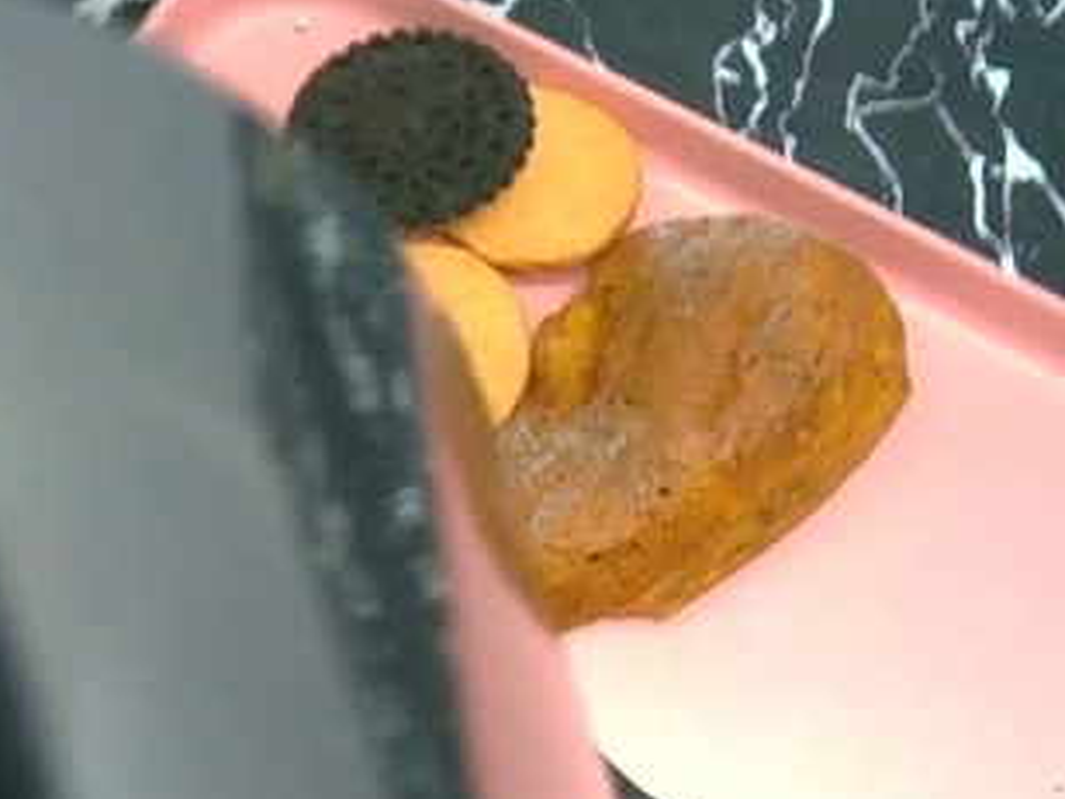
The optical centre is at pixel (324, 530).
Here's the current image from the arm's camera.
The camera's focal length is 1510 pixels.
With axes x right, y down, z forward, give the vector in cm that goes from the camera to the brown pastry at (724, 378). (7.1, -2.7, 26.5)
